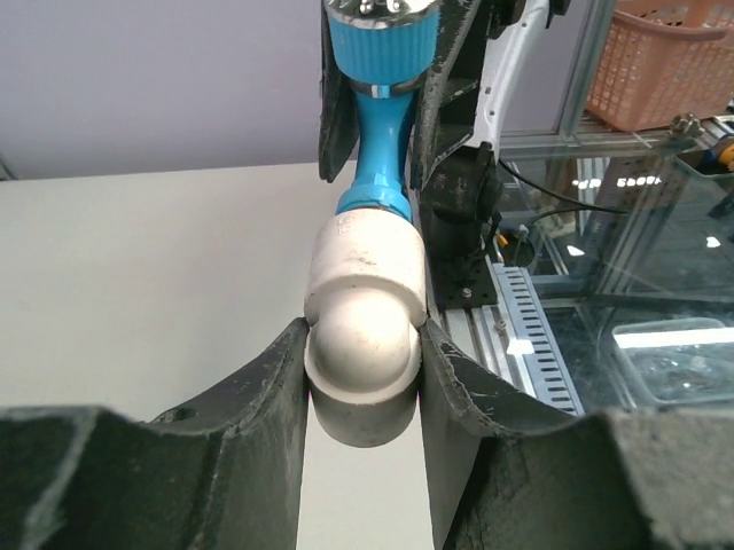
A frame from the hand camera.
[request] Of point (681,170) and the blue faucet at (379,136), which is a longer way from the camera?
[reply] Point (681,170), it's more distant.
[request] What's the distance to the orange basket at (671,63) from the camera position?
[reply] Somewhere near 68.5 cm.
[request] Camera-to-point (634,280) range?
[reply] Maybe 53.7 cm.
[request] the camera and point (641,504) less than 1.5 cm apart? Reply YES or NO.
[reply] NO
[request] Judging from the image, how far is the orange basket at (671,63) from the blue faucet at (379,136)?
[reply] It's about 75.1 cm.
[request] Quick one: depth of point (26,307)?
[reply] Depth: 54.2 cm.
